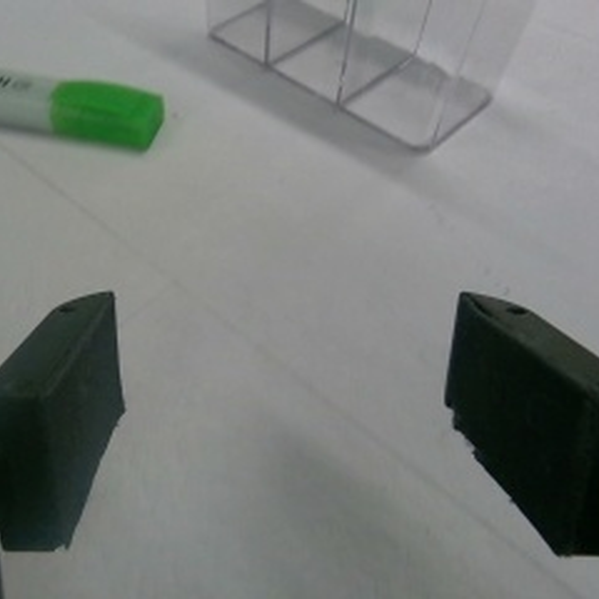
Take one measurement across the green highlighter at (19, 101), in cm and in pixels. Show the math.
Physical span ≈ 2.2 cm
Opposite edges: (15, 128), (23, 76)
Span in the image = sqrt((23 - 15)^2 + (128 - 76)^2) = 53 px
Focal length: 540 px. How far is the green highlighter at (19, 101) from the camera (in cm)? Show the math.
Depth = focal length * physical span / span in the image = 540 * 2.2 / 53 = 22.4 cm
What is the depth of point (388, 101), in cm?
20.9
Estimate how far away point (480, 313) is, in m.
0.090
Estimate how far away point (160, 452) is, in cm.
14.5
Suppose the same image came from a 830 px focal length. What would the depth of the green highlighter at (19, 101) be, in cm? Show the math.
Depth = focal length * physical span / span in the image = 830 * 2.2 / 53 = 34.5 cm
